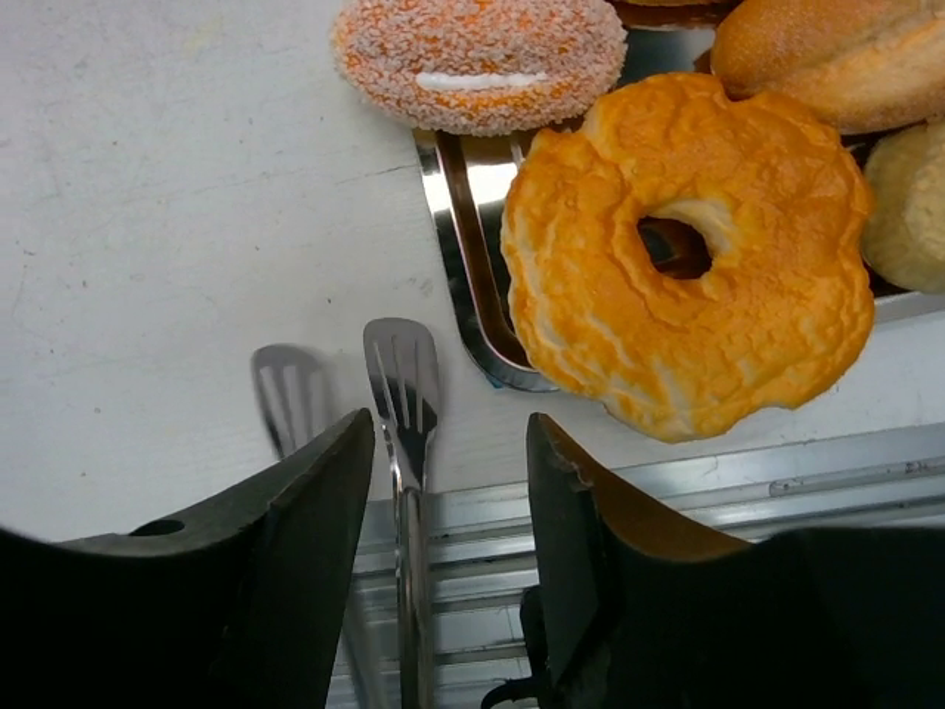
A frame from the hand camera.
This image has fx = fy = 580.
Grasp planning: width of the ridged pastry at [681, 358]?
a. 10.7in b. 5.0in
b
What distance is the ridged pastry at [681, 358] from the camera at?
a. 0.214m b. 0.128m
a
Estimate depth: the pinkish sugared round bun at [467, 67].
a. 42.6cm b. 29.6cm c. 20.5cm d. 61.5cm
c
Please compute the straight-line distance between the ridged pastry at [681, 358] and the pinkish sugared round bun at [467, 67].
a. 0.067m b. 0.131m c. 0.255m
b
